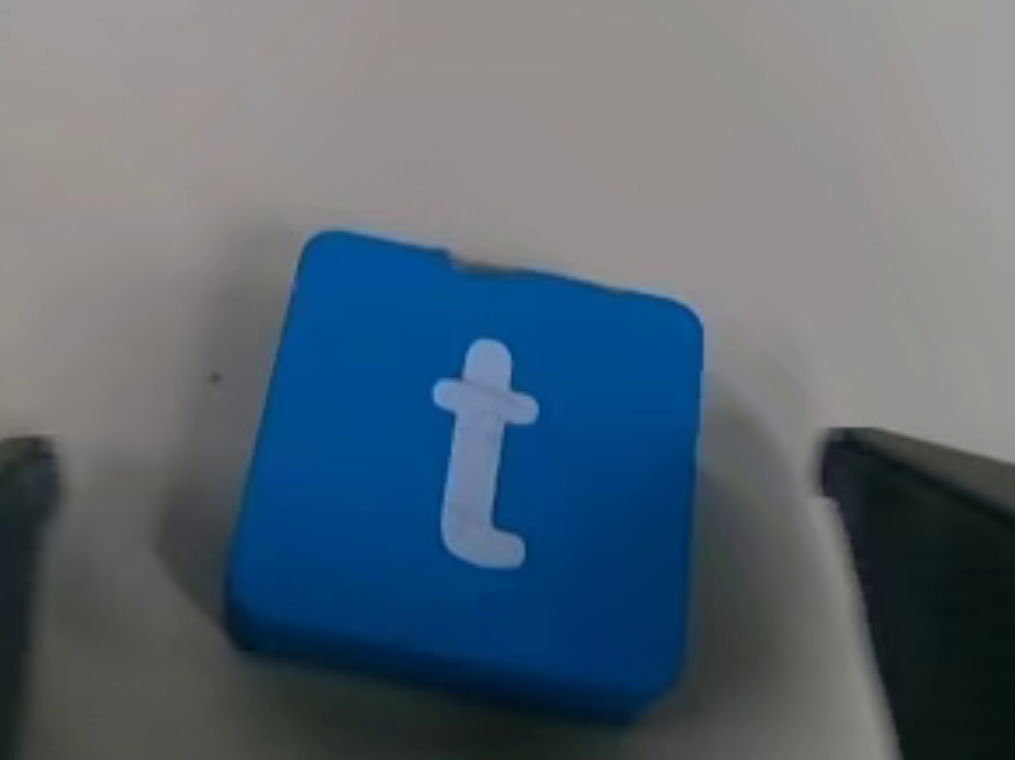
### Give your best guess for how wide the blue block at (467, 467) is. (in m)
0.030

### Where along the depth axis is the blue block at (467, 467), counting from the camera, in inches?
3.8

